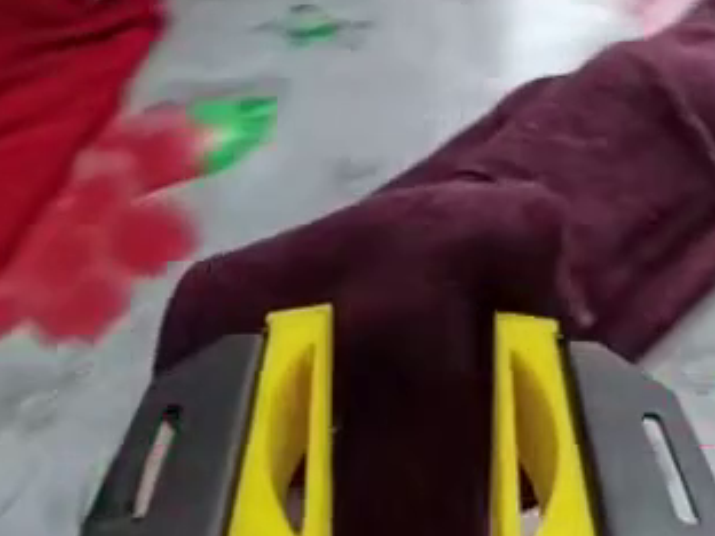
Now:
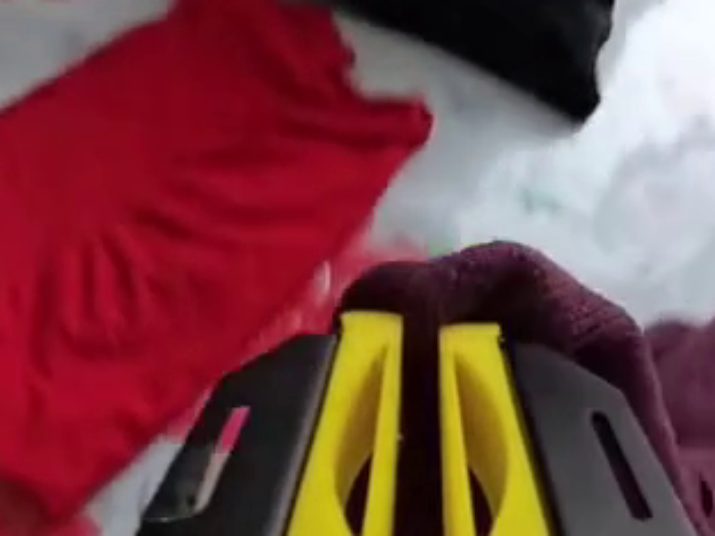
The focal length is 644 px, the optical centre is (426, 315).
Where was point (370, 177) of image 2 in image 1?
[113, 63]
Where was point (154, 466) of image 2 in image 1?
out of view
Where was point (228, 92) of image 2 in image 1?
out of view
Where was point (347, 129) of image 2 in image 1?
[85, 31]
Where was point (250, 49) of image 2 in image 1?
[2, 6]
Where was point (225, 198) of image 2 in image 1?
out of view
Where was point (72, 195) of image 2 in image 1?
out of view
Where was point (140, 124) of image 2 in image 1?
out of view
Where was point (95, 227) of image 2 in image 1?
out of view
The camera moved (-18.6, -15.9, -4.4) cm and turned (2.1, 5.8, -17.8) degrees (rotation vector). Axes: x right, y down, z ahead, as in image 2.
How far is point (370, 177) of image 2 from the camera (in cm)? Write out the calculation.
Same point in image 1: (113, 63)
Lens distortion: too large to triangulate
Estimated depth ~ 49.5 cm
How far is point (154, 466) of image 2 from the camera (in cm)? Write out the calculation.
Same point in image 1: out of view, so can't triangulate
Estimated depth ~ 37.4 cm
